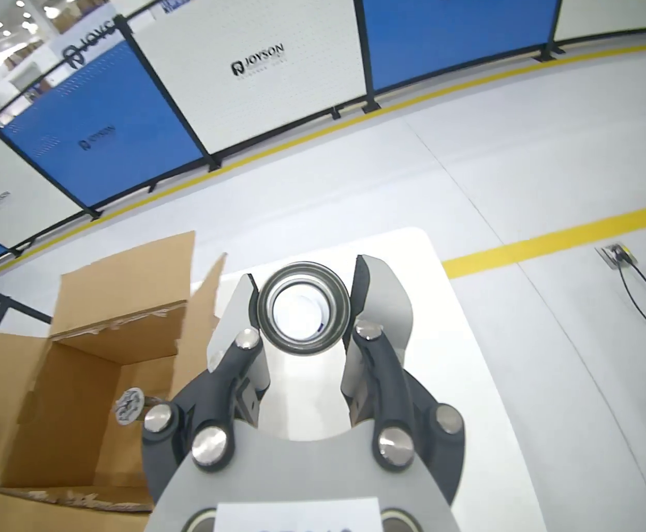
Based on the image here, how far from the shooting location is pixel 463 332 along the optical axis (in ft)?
1.201

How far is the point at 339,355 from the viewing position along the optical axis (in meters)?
0.395

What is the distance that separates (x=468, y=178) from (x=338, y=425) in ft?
4.788

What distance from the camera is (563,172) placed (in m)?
1.211

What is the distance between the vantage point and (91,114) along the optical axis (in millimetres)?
1773

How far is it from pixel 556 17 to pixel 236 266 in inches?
115.61

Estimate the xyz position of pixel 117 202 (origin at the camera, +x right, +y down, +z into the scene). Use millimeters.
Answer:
(-2151, -653, 2485)

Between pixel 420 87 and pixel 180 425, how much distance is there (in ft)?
8.676

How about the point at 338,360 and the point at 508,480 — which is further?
the point at 338,360

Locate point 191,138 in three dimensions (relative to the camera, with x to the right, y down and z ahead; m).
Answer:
(-1.146, -1.097, 2.097)

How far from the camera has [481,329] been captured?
929mm

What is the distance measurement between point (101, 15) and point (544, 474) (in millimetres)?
3119

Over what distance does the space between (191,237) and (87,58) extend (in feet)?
7.567

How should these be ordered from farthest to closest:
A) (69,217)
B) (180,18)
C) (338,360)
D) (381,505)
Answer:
(69,217) → (180,18) → (338,360) → (381,505)

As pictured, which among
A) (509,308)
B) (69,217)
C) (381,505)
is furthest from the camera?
(69,217)

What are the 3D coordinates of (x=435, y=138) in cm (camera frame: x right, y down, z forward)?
(74.2, -83.3, 162.5)

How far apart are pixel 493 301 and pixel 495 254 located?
0.758 ft

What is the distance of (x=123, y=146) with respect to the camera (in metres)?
2.035

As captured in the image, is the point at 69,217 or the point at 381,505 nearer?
the point at 381,505

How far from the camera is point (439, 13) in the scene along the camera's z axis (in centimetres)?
156.2

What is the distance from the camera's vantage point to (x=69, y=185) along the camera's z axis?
2168mm

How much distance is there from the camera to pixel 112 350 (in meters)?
0.416

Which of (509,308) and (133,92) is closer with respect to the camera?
(509,308)
